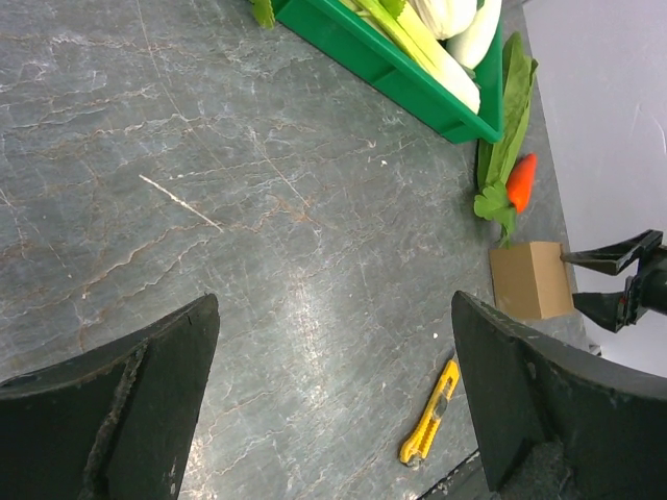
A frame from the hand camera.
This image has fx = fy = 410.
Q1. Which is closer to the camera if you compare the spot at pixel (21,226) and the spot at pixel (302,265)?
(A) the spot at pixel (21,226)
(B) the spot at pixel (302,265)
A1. (A) the spot at pixel (21,226)

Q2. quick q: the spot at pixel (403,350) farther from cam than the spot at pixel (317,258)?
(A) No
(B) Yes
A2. (B) Yes

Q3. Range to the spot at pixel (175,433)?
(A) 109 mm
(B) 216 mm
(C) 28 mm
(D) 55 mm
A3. (A) 109 mm

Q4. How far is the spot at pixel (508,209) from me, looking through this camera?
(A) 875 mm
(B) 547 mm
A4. (B) 547 mm

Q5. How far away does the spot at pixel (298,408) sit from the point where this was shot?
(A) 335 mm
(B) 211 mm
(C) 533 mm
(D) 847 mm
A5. (A) 335 mm

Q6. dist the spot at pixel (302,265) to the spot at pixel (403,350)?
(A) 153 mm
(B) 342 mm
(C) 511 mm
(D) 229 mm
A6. (A) 153 mm

